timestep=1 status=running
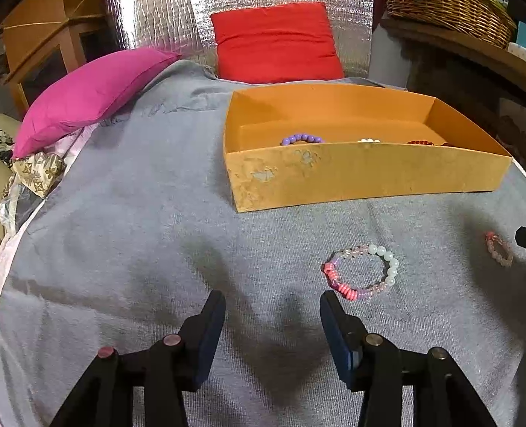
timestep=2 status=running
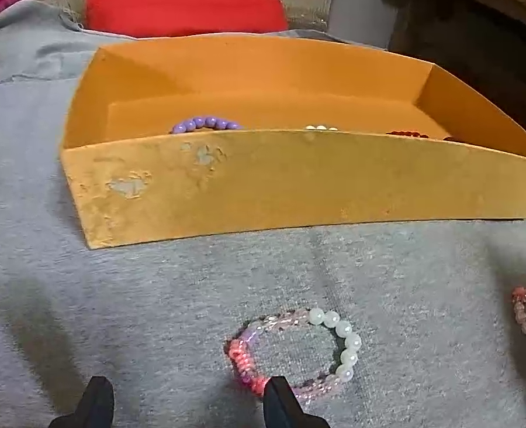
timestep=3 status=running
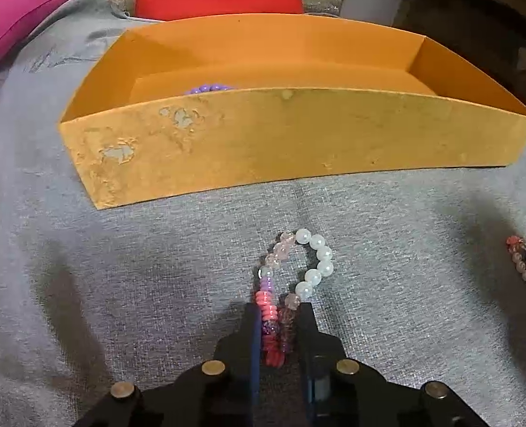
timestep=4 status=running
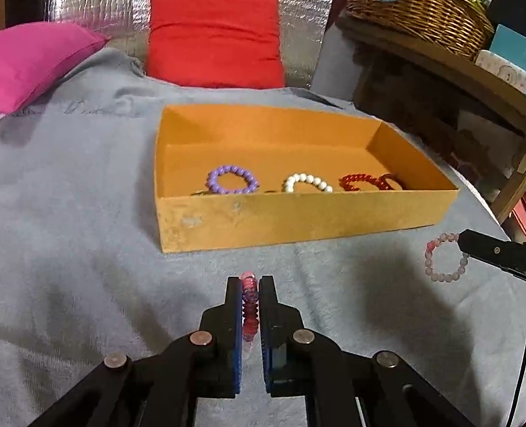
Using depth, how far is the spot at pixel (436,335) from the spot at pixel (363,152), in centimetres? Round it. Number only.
33
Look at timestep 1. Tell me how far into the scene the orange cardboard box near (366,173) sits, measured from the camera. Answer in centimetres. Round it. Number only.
18
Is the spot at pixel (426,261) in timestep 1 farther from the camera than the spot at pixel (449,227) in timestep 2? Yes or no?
no
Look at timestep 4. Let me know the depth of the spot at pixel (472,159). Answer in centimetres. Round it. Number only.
66
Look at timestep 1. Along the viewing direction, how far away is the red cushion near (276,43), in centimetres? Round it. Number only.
60
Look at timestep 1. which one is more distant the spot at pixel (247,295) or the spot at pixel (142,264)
spot at pixel (142,264)
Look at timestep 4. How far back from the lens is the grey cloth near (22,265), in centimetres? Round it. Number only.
18
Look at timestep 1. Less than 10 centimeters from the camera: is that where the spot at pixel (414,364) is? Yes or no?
yes
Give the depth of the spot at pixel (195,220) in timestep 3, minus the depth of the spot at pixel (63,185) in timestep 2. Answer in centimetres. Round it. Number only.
-6
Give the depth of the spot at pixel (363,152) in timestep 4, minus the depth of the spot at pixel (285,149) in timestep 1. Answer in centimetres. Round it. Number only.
29
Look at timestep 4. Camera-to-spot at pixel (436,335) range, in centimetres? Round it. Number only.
21
